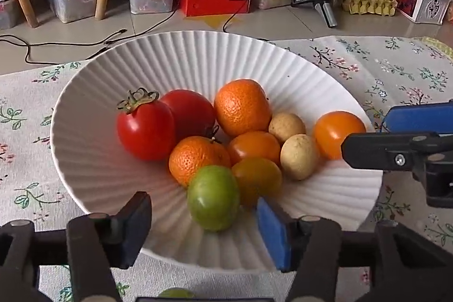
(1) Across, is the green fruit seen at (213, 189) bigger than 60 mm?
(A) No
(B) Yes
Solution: A
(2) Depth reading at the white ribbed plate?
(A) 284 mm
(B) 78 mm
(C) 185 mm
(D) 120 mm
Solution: C
